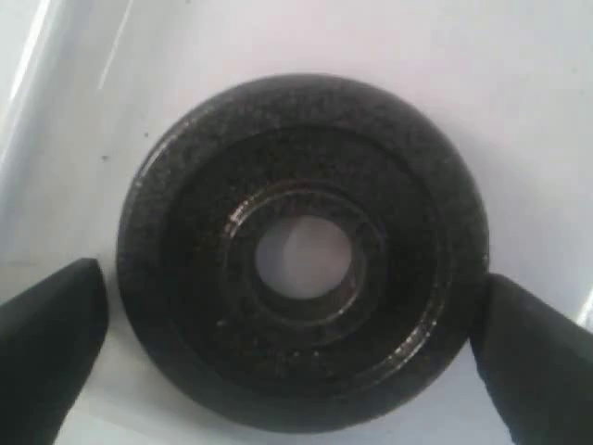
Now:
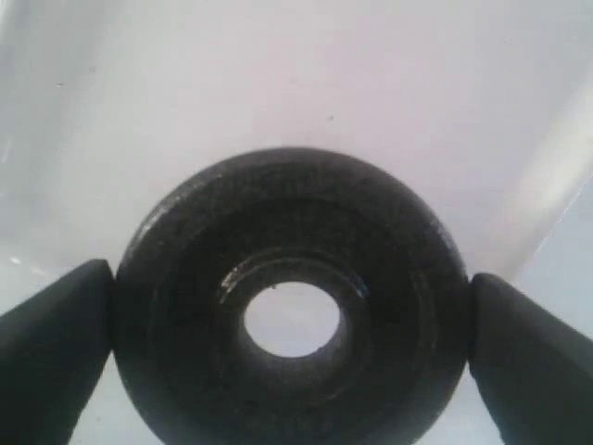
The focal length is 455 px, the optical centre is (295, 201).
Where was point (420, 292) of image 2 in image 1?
moved
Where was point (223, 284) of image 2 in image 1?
moved
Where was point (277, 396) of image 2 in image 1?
moved
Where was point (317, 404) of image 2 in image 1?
moved
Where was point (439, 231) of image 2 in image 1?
moved
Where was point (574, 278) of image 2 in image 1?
out of view
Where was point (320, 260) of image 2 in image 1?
moved
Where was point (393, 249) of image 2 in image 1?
moved
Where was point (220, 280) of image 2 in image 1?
moved
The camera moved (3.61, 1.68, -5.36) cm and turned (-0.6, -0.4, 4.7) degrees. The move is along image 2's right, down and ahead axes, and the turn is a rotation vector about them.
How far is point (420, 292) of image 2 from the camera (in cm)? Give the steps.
Same point in image 1: it moved, so can't triangulate
Depth by eye ≈ 10.2 cm
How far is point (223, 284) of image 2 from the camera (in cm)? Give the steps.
Same point in image 1: it moved, so can't triangulate
Depth by eye ≈ 10.2 cm
